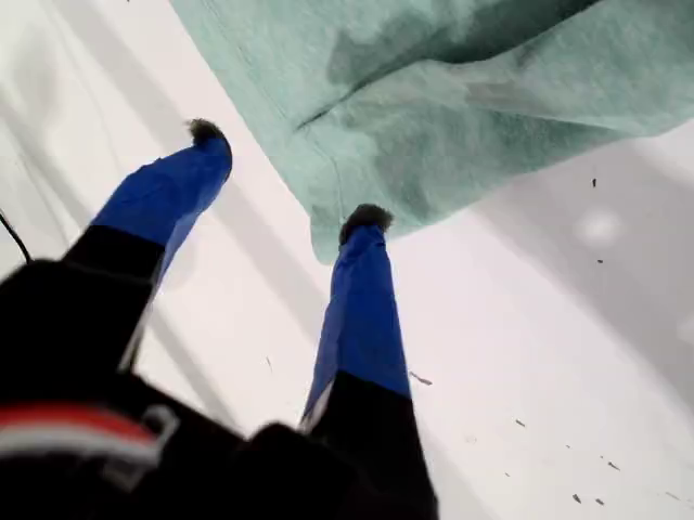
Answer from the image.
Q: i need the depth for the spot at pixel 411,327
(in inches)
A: 9.6 in
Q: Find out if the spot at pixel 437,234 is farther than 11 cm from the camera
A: yes
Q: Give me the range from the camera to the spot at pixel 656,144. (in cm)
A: 15.6 cm
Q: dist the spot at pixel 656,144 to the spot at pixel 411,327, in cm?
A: 12.4 cm
